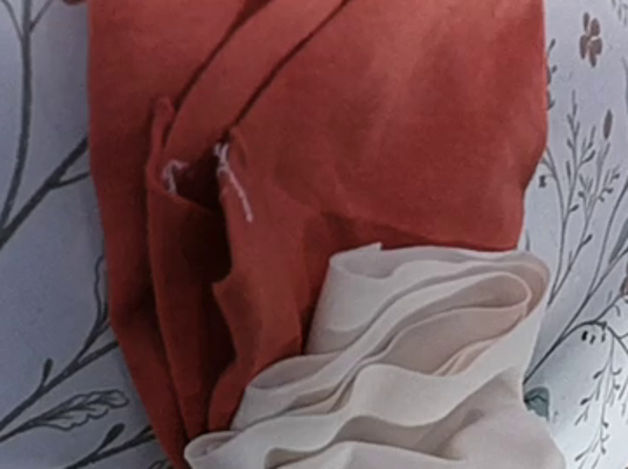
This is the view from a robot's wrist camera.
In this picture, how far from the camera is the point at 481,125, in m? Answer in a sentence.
Relative to the camera, the point at 481,125 sits at a depth of 0.105 m.

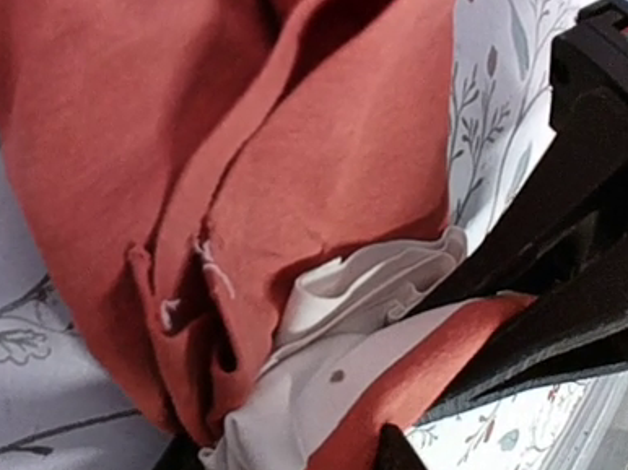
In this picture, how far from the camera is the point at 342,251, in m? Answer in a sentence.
Relative to the camera, the point at 342,251 sits at a depth of 0.105 m.

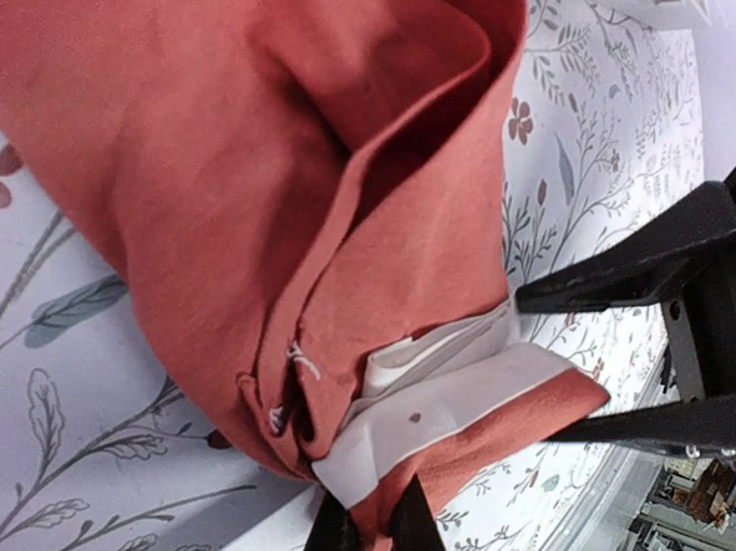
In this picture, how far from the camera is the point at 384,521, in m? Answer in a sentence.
Relative to the camera, the point at 384,521 sits at a depth of 0.074 m.

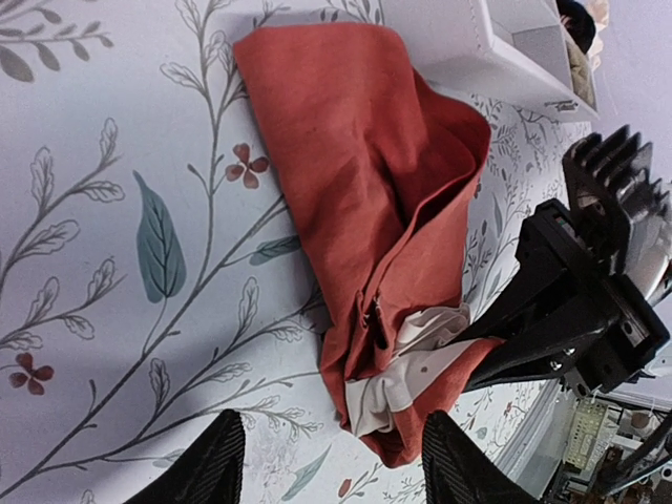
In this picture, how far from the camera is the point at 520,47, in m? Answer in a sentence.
Relative to the camera, the point at 520,47 sits at a depth of 0.230 m.

